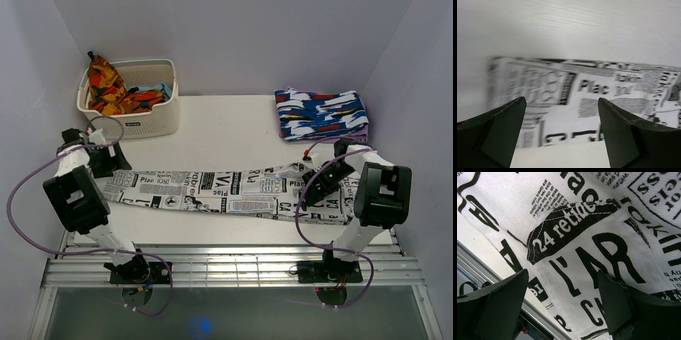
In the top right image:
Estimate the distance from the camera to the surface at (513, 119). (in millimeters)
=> 118 mm.
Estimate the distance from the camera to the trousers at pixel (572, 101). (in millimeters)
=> 229 mm.
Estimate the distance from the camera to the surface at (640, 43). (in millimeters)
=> 235 mm.
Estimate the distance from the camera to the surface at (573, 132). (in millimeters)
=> 258 mm.
